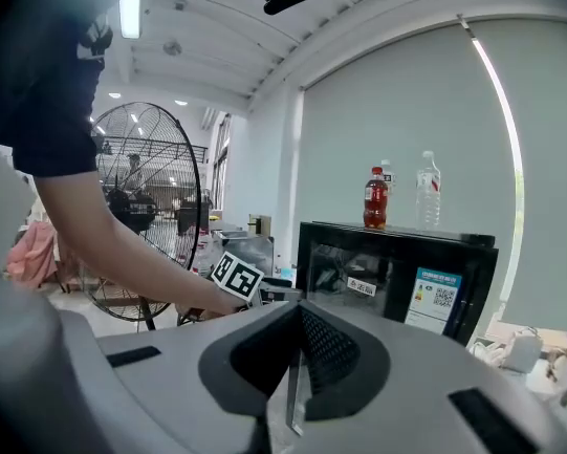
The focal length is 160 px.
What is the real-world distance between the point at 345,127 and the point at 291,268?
152.4 cm

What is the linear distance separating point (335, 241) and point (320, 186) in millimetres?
1189

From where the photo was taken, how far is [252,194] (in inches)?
85.30

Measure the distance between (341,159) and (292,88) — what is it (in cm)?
119.7

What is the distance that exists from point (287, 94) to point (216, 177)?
209.15 inches

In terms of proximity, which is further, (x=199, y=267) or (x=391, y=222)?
(x=199, y=267)

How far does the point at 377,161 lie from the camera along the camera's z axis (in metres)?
0.94

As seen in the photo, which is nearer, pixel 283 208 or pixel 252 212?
pixel 283 208

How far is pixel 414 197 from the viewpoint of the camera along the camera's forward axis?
0.76m

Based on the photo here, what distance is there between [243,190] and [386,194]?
2.34m

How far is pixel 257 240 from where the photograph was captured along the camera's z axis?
5.095ft

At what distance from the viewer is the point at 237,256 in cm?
145.2

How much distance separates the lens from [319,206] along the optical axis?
4.690 feet

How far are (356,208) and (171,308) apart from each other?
2.06 m

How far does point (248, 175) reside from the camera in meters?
2.30

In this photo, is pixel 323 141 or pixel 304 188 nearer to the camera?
pixel 323 141

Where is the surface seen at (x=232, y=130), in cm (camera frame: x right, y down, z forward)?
(-121.1, -219.4, 327.8)

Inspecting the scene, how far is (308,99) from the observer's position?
1.51 m

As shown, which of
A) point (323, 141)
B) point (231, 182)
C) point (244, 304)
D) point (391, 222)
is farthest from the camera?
point (231, 182)

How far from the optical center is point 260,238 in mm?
1571

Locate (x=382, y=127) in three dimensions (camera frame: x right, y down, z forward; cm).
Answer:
(68.1, -71.1, 88.8)

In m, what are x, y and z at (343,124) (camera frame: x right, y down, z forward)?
(0.496, -0.886, 1.163)

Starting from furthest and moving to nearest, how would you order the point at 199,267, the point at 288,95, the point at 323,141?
the point at 199,267
the point at 288,95
the point at 323,141
